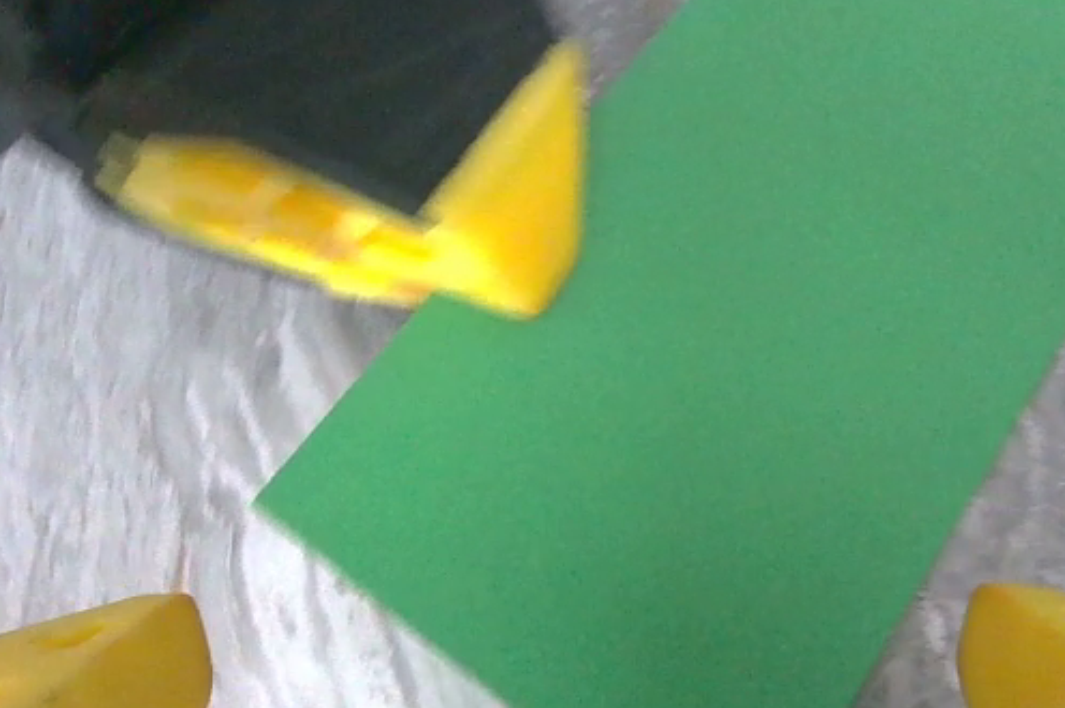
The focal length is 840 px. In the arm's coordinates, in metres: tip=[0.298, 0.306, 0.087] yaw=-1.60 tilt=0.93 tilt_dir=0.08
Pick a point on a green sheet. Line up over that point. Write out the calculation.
Green sheet: pixel (662, 505)
Where the gripper would land: (624, 662)
Gap right in the image ≈ 0.007 m
Gap up in the image ≈ 0.022 m
Image right, in the arm's axes = (cos(yaw), sin(yaw)) = (cos(-1.60), sin(-1.60)) = (-0.029, -1.000)
Image up, in the arm's axes = (-sin(yaw), cos(yaw)) = (1.000, -0.029)
Move = gap right · image right + gap up · image up = 0.007 · (-0.029, -1.000) + 0.022 · (1.000, -0.029) = (0.022, -0.008) m
Target = tip + move = (0.298, 0.306) + (0.022, -0.008) = (0.320, 0.298) m
Length of the move = √(0.022² + (-0.008)²) = 0.023 m
Already lined up (within 0.02 m)? 0.023 ≥ 0.02, so no
